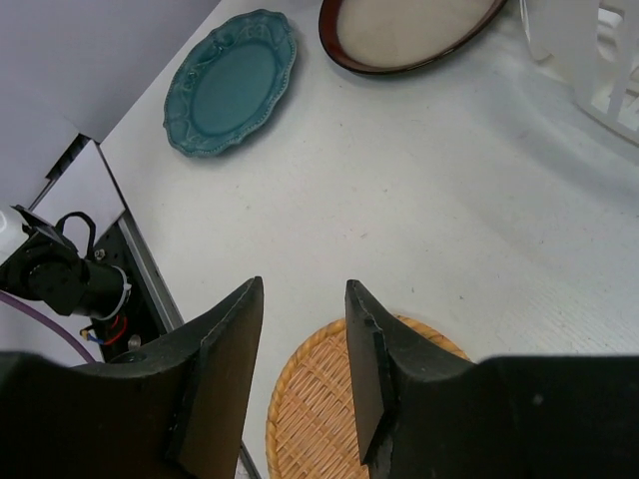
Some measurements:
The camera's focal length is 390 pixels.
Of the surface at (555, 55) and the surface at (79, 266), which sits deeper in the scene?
the surface at (79, 266)

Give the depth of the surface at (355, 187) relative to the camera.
14.4 in

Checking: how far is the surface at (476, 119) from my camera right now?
13.0 in

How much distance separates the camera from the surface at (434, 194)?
12.9 in

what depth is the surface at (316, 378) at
12.3 in

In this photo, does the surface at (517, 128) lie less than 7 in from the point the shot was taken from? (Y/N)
N

